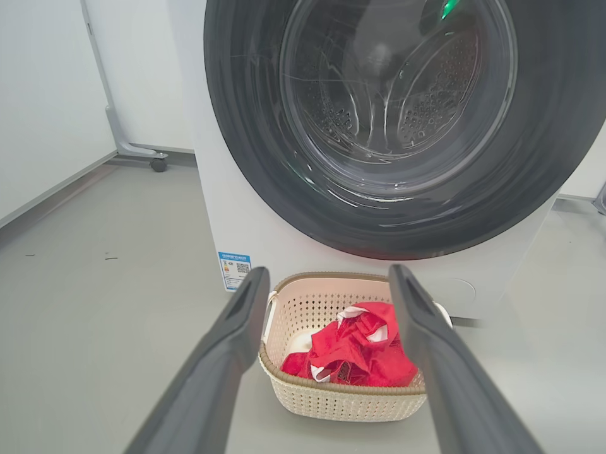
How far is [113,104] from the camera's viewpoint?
1150 millimetres

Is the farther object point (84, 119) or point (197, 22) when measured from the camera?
point (84, 119)

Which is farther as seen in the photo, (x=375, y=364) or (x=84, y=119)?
(x=84, y=119)

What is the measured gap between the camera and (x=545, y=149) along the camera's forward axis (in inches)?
14.34

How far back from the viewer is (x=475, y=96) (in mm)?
419

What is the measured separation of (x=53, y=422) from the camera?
0.411 metres

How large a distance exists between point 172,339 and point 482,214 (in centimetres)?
54.0

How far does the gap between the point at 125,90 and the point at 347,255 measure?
40.16 inches

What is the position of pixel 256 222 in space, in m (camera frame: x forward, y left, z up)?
(0.609, 0.087, 0.007)

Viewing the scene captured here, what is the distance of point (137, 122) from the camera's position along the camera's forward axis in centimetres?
117.3

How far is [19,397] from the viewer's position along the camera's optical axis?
1.394 feet

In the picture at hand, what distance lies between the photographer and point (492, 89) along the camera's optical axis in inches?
15.73

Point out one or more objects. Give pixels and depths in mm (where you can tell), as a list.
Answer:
- big white washing machine (223, 214): 607 mm
- clear glass bowl (401, 94)

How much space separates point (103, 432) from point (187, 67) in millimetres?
531

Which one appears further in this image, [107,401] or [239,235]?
[239,235]

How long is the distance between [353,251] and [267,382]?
0.869 feet

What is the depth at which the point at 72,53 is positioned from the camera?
0.967m

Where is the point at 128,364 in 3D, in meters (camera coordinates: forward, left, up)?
(0.493, 0.275, -0.218)
